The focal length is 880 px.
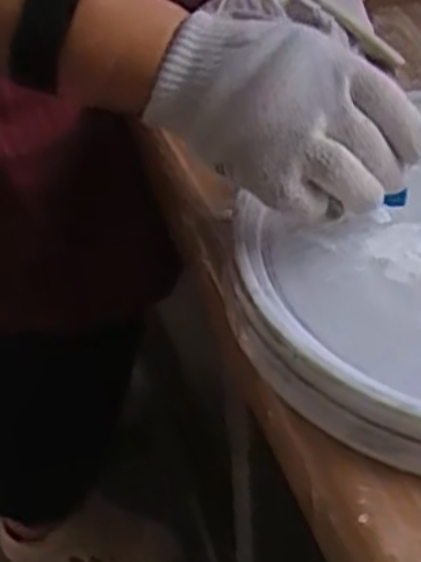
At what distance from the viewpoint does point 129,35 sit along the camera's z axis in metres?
0.48

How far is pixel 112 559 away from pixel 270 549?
51.3 cm

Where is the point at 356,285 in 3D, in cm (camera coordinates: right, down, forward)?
(8.1, 0.3, 47.9)

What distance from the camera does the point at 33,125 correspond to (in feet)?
2.10

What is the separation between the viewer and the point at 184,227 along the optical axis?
625 millimetres

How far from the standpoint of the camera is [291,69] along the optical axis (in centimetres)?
44.4

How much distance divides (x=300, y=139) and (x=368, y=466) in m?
0.16

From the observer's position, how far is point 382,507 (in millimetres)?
396

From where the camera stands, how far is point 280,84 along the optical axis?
0.44 m

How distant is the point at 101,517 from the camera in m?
1.16

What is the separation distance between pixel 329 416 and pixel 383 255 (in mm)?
114

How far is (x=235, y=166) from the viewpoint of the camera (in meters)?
0.46

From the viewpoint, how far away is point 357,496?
1.323ft

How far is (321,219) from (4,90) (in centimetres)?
24.7

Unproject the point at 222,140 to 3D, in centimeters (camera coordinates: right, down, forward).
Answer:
(0.6, -7.4, 46.3)

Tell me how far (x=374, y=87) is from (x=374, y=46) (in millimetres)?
287

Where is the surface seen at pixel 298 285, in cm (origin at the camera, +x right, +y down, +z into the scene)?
(4.8, 0.3, 48.2)

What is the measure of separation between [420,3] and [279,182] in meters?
0.43
